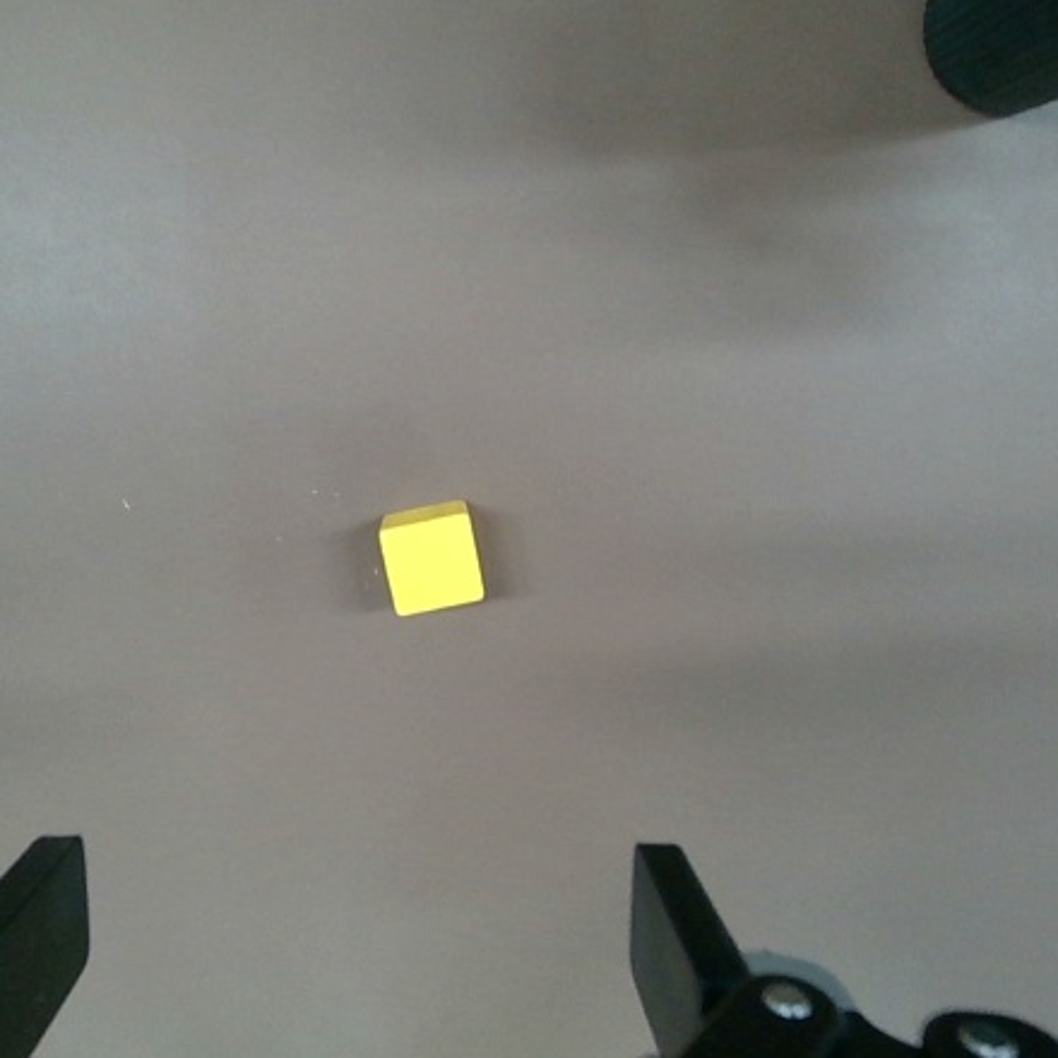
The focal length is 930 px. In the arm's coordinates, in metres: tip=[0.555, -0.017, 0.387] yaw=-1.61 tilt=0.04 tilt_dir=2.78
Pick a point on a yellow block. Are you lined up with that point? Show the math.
Yellow block: pixel (426, 542)
Going straight down, the gripper lands at: (411, 539)
Offset right in the image ≈ 0.009 m
Offset up in the image ≈ -0.002 m
Image right, in the arm's axes = (cos(yaw), sin(yaw)) = (cos(-1.61), sin(-1.61)) = (-0.039, -0.999)
Image up, in the arm's axes = (-sin(yaw), cos(yaw)) = (0.999, -0.039)
Move = offset right × image right + offset up × image up = 0.009 × (-0.039, -0.999) + (-0.002) × (0.999, -0.039) = (-0.002, -0.009) m
Goal = tip + move = (0.555, -0.017) + (-0.002, -0.009) = (0.553, -0.026) m
Distance to move = √((-0.002)² + (-0.009)²) = 0.009 m
Lined up (within 0.02 m)? 0.009 < 0.02, so yes
